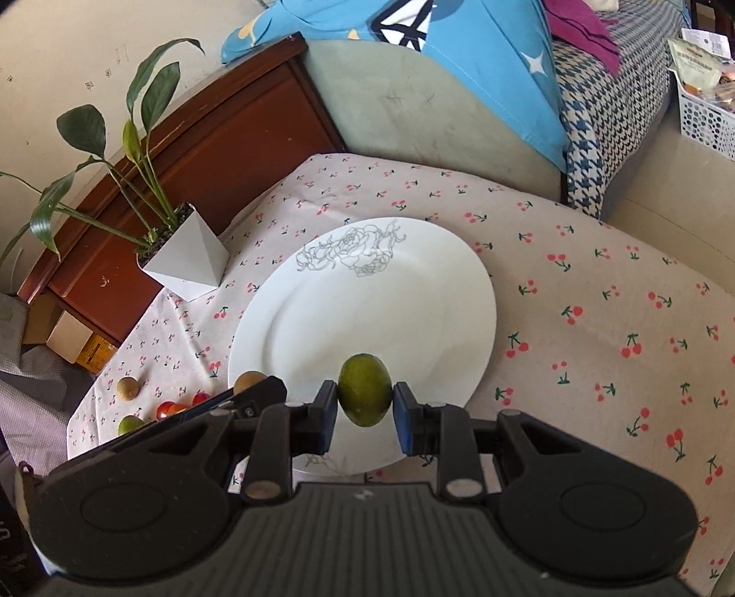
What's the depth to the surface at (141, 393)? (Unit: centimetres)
32.1 centimetres.
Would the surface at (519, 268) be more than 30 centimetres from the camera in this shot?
No.
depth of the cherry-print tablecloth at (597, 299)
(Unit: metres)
0.181 metres.
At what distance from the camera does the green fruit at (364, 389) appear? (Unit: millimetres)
137 millimetres.
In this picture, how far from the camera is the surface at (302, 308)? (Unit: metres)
0.278 metres.
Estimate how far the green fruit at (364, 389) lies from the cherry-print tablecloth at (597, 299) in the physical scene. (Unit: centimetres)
16.1 centimetres.
